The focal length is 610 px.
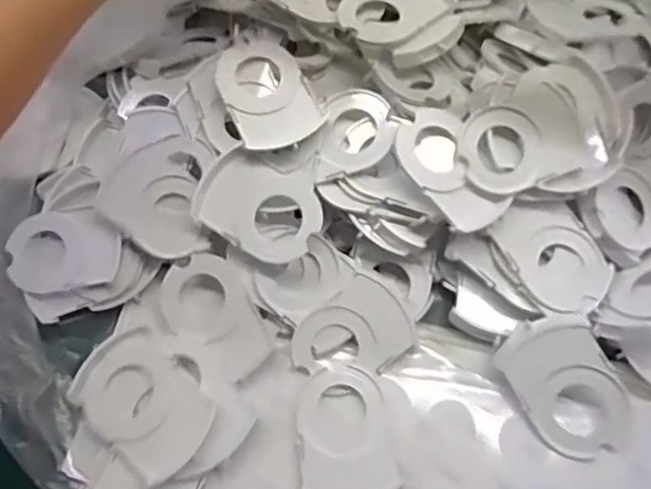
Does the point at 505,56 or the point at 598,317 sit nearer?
the point at 598,317

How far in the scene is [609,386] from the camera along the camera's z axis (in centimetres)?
36.9

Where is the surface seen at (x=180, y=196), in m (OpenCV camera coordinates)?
(-0.096, -0.032, 0.398)

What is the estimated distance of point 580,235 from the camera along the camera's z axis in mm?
392

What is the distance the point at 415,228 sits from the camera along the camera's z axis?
1.292 ft

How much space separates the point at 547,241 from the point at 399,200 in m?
0.097

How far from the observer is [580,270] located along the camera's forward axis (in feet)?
1.286

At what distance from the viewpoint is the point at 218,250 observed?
1.308 ft

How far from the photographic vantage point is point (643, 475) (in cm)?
36.8

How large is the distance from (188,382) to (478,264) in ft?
0.631

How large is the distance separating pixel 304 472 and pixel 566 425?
0.508ft

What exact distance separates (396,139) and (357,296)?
0.101m

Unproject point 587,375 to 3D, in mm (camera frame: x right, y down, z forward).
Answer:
(152, 75, 370)

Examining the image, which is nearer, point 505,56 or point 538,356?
point 538,356

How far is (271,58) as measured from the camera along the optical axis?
39.6 centimetres

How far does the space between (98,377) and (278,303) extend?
11.9 cm

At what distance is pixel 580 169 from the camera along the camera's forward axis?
1.235 ft

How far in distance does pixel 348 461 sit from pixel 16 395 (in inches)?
7.91

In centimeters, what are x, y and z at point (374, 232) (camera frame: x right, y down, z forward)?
(3.1, -0.9, 39.9)

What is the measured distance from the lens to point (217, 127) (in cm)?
39.7

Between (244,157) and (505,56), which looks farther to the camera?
(505,56)
